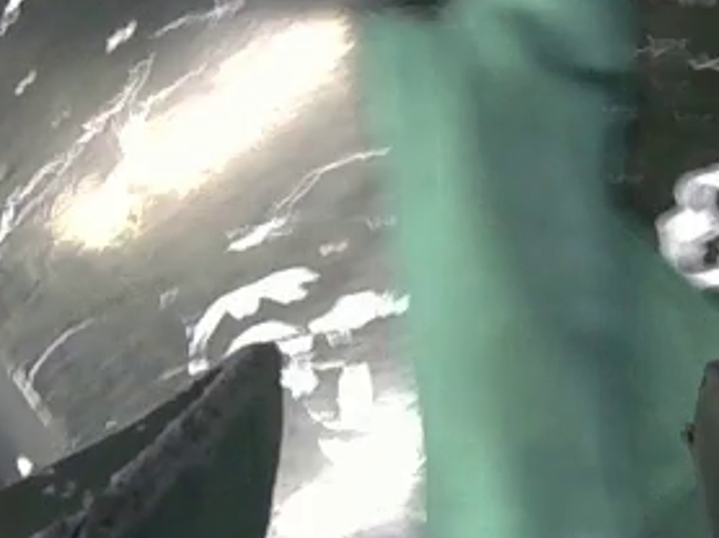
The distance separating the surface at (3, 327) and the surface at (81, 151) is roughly 2.1 inches.
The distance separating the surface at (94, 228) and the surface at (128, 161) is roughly 0.8 inches.
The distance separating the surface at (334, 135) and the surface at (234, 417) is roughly 5.6 inches.
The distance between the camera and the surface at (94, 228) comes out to 11.1 inches.
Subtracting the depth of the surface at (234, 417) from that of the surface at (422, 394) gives 4.2 inches.
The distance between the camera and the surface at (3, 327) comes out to 11.5 inches.
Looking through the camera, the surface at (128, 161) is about 10.9 inches away.
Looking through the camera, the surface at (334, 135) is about 10.2 inches away.
